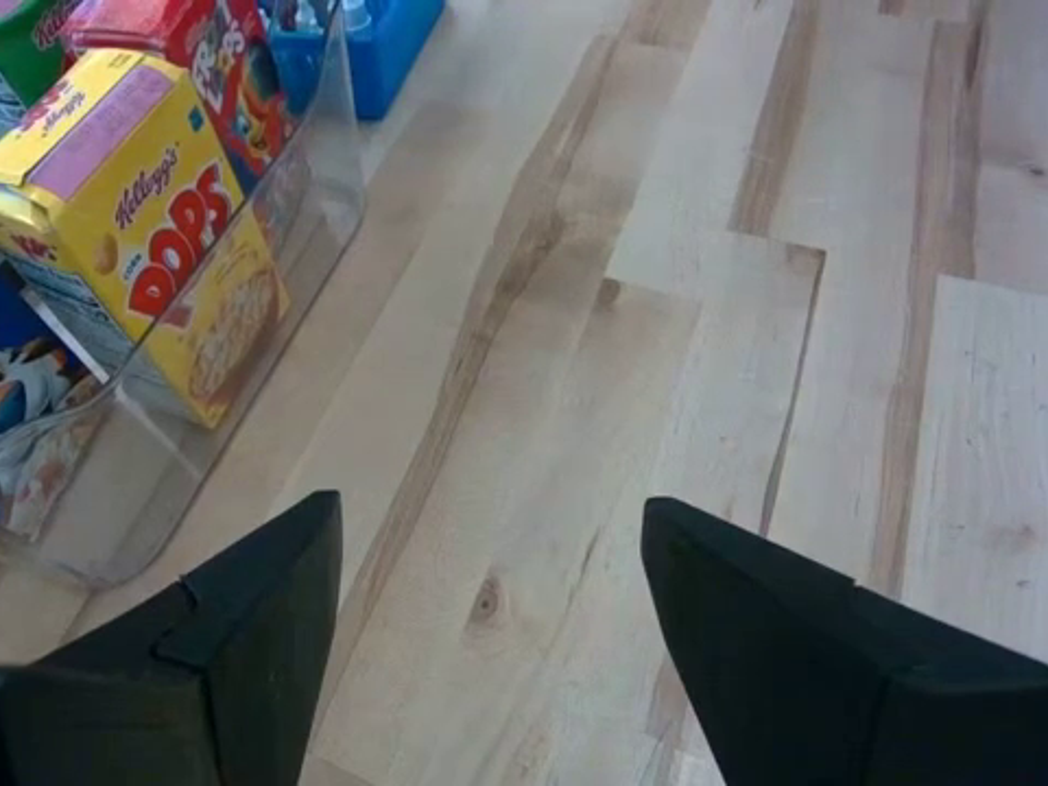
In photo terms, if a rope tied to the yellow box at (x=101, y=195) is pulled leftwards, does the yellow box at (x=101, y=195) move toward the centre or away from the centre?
away from the centre
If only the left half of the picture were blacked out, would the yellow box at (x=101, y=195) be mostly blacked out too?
yes
